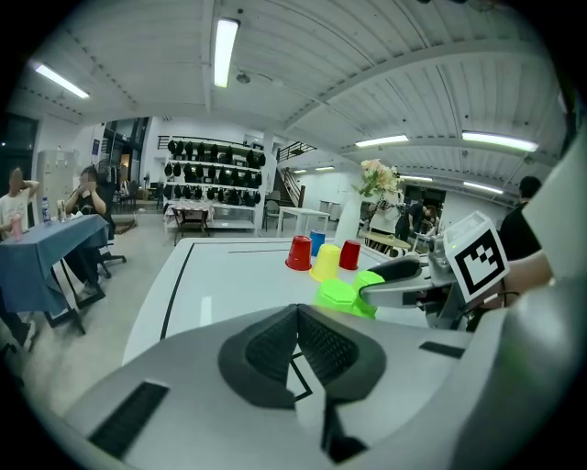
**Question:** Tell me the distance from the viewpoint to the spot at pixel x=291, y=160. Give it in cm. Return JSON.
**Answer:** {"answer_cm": 517}

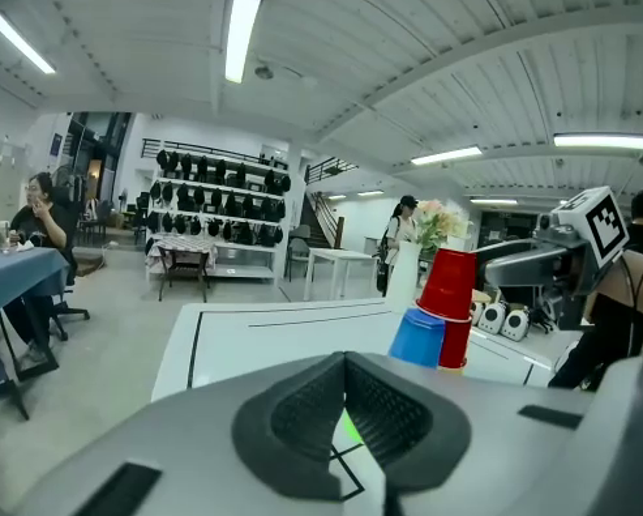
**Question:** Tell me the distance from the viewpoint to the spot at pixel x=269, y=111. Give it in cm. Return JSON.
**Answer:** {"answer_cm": 287}

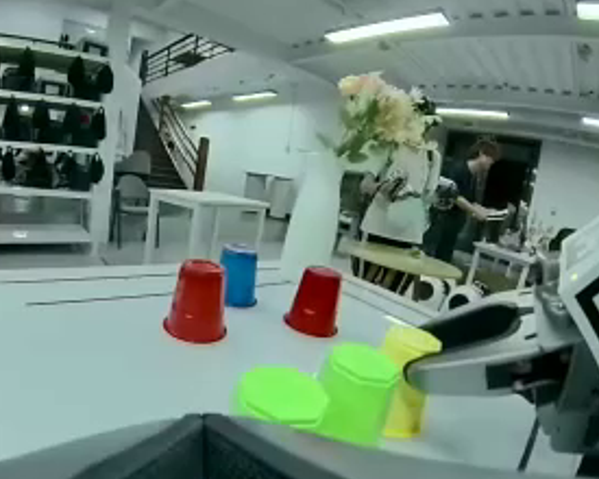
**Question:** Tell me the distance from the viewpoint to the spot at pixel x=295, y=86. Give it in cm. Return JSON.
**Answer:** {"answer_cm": 509}

